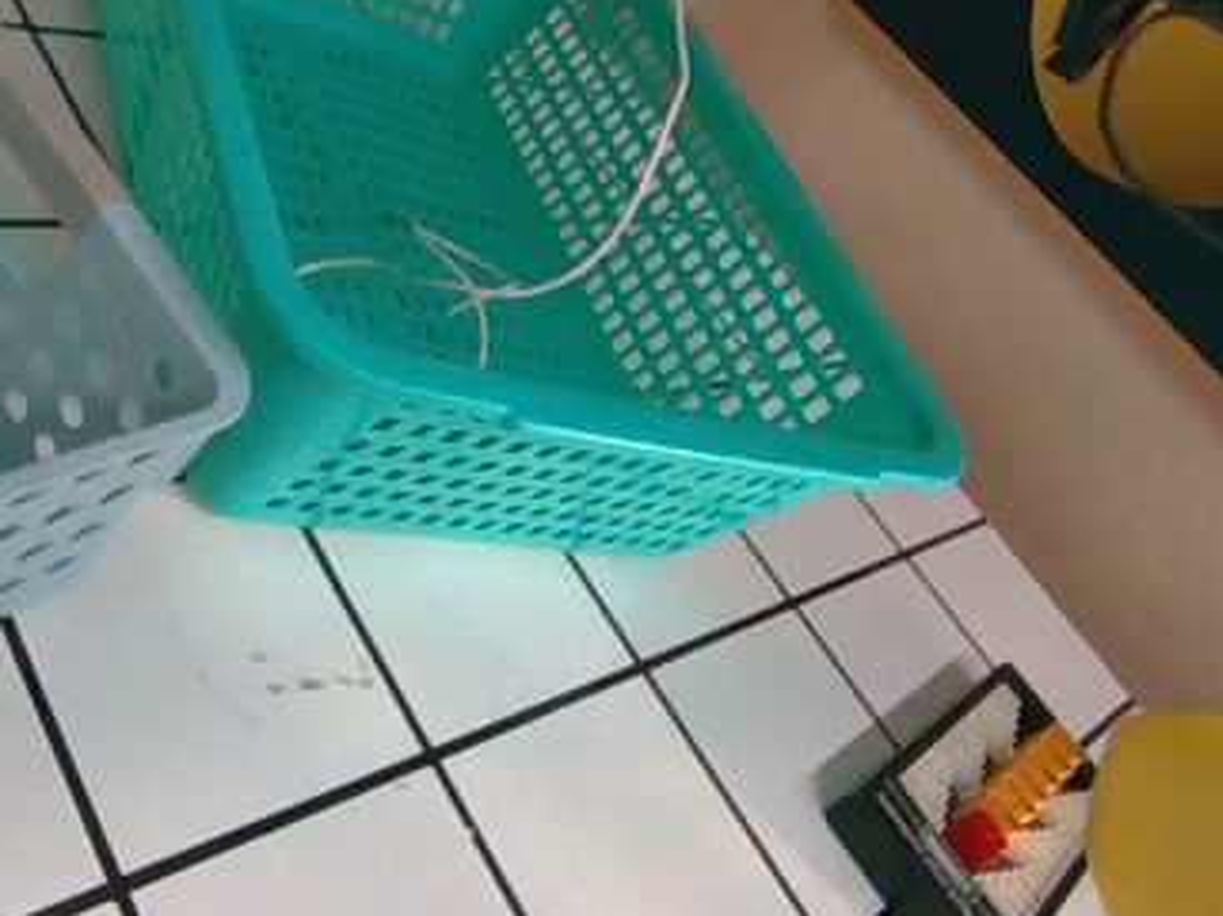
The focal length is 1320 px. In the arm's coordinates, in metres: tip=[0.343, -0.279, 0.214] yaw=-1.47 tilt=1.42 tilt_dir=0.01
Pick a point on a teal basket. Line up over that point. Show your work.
Teal basket: pixel (491, 467)
Spot straight below the gripper: below the picture
Gap right in the picture: about 0.103 m
Gap up in the picture: about 0.209 m
Picture right, in the arm's axes = (cos(yaw), sin(yaw)) = (cos(-1.47), sin(-1.47)) = (0.101, -0.995)
Picture up, in the arm's axes = (-sin(yaw), cos(yaw)) = (0.995, 0.101)
Move = gap right * picture right + gap up * picture up = 0.103 * (0.101, -0.995) + 0.209 * (0.995, 0.101) = (0.218, -0.081) m
New position = tip + move = (0.343, -0.279) + (0.218, -0.081) = (0.561, -0.360) m
Length of the move = sqrt(0.218^2 + (-0.081)^2) = 0.233 m
Lined up before the move (within 0.02 m)? 0.233 >= 0.02, so no
